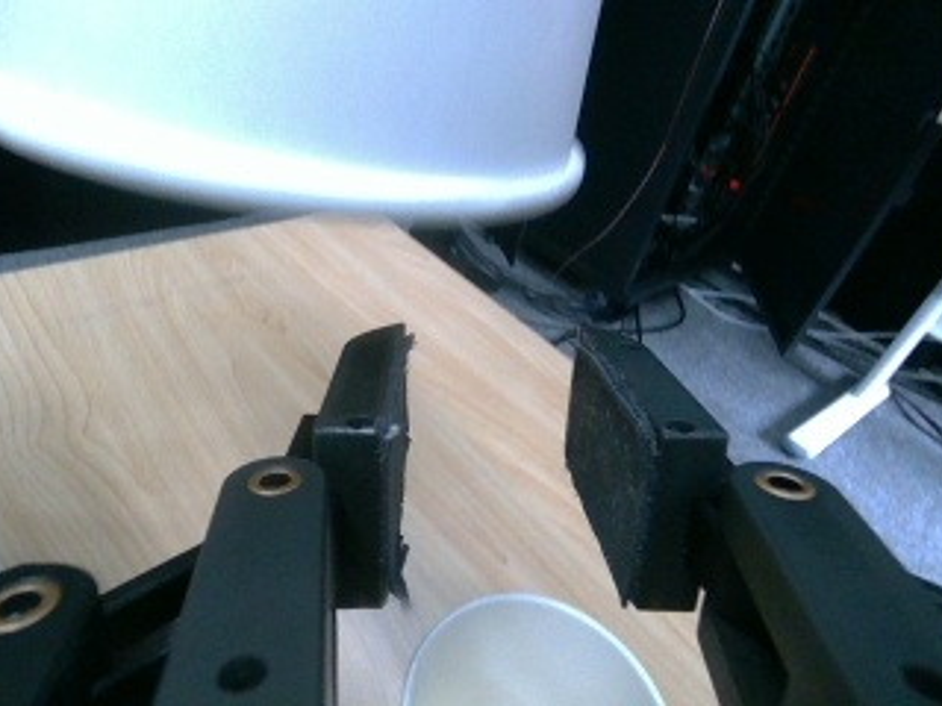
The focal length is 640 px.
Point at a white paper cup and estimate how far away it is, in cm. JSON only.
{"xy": [519, 651], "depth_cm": 24.3}
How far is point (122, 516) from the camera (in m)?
0.352
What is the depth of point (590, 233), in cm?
158.2
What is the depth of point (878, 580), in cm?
5.4
